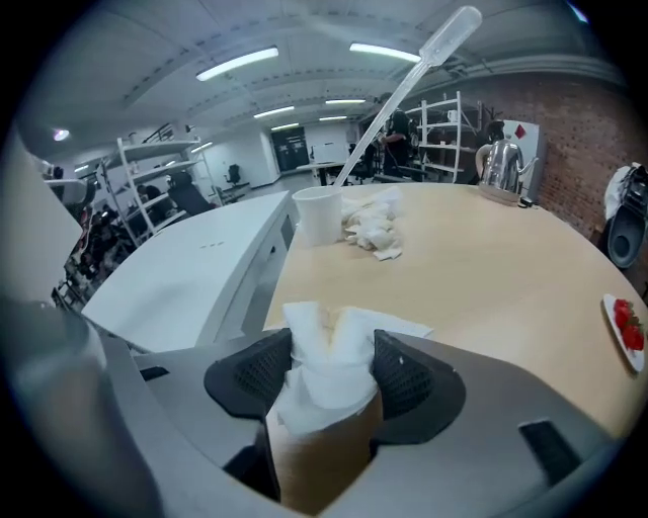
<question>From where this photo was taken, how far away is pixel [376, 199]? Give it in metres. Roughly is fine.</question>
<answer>0.25</answer>
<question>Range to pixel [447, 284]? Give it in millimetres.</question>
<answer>136</answer>
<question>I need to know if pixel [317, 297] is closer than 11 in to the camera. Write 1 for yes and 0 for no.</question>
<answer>1</answer>
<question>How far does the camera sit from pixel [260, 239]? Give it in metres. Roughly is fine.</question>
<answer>0.29</answer>
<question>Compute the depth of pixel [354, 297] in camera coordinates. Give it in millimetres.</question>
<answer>142</answer>
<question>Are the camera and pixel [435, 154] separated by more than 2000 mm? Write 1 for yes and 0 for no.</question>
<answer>1</answer>
